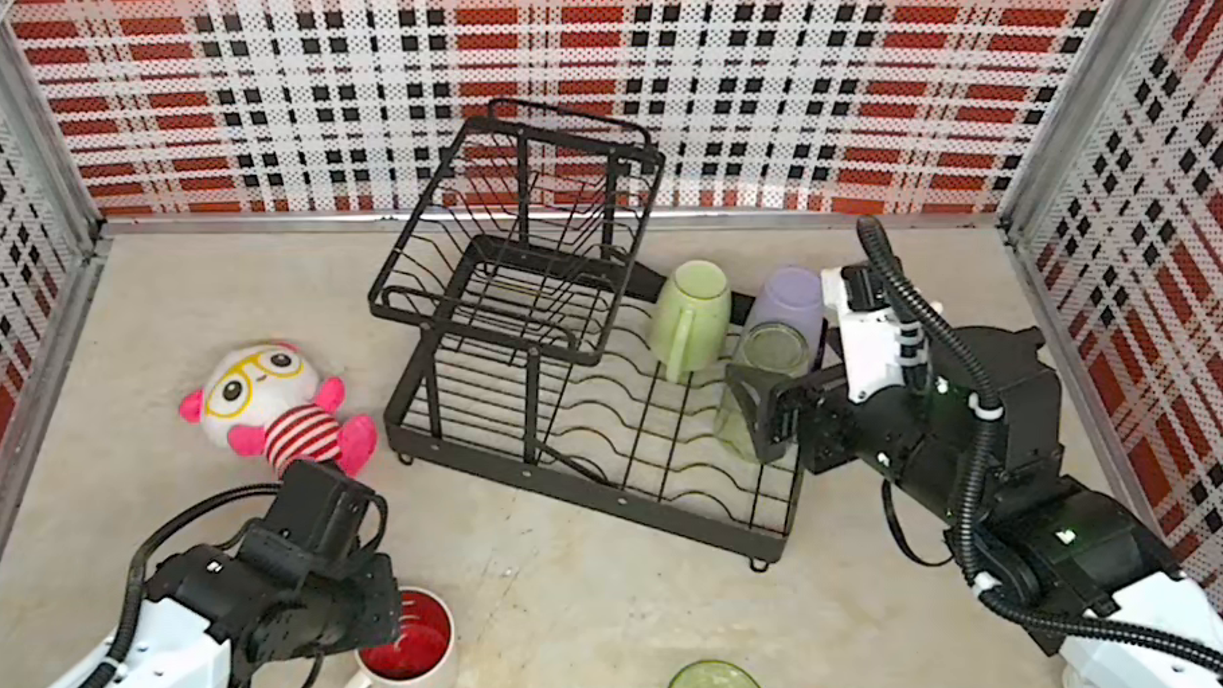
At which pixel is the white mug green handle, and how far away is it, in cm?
(690, 321), 99.1 cm
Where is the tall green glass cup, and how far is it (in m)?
(758, 343), 0.916 m
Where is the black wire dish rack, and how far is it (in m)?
(536, 359), 0.813 m
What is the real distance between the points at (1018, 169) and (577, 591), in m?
0.771
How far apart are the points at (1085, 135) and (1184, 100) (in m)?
0.149
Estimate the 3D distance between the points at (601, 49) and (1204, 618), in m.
0.802
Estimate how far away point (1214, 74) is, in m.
0.928
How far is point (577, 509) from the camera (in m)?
0.972
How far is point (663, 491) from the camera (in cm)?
96.8
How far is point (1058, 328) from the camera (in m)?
1.181
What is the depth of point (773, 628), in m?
0.910
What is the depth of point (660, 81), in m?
1.142
